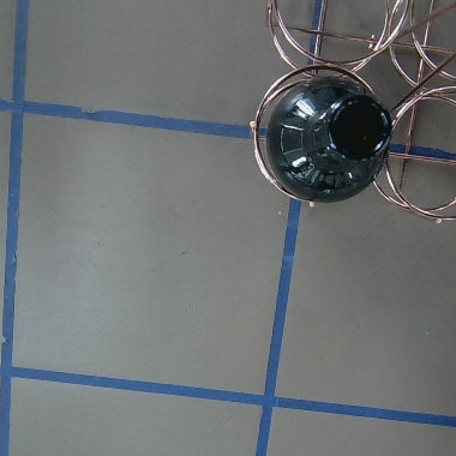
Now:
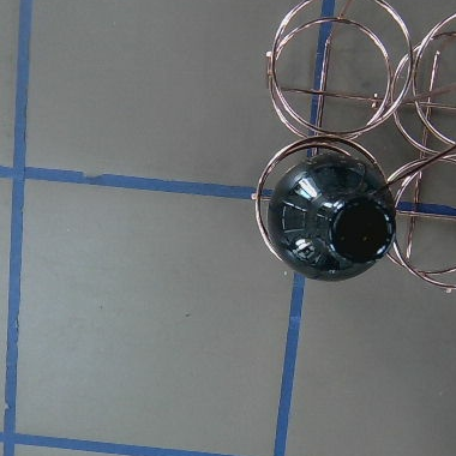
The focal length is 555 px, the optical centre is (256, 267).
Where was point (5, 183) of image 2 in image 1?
[4, 116]
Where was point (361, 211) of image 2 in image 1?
[360, 107]
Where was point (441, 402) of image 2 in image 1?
[427, 342]
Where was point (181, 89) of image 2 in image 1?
[181, 25]
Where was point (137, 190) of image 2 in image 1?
[135, 126]
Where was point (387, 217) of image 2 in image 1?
[383, 116]
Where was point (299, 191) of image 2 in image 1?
[296, 112]
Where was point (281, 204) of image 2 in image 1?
[279, 127]
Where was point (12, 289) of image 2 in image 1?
[10, 224]
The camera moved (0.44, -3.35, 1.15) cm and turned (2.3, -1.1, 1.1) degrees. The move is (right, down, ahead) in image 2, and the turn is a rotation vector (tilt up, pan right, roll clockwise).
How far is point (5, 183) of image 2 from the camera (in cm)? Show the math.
In image 1: (4, 116)
Lens distortion: small
With the camera's turn undone = (4, 116) rotated by (-2.3, 1.1, -1.1) degrees = (17, 146)
Disparity in y = 146 - 183 = -37 px
Pixels from centre = 146 - 267 = -121 px
Depth = (focal length · move down - pixels from centre · move ahead) / disparity = (555 · (-3.35) - (-121) · 1.15) / (-37) = (-1859.25 - (-139.15)) / (-37) = -1720.1 / (-37) = 46.5 cm
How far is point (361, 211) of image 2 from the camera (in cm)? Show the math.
In image 1: (360, 107)
Lens distortion: small
With the camera's turn undone = (360, 107) rotated by (-2.3, 1.1, -1.1) degrees = (367, 128)
Disparity in y = 128 - 211 = -83 px
Pixels from centre = 128 - 267 = -139 px
Depth = (focal length · move down - pixels from centre · move ahead) / disparity = (555 · (-3.35) - (-139) · 1.15) / (-83) = (-1859.25 - (-159.85)) / (-83) = -1699.4 / (-83) = 20.5 cm
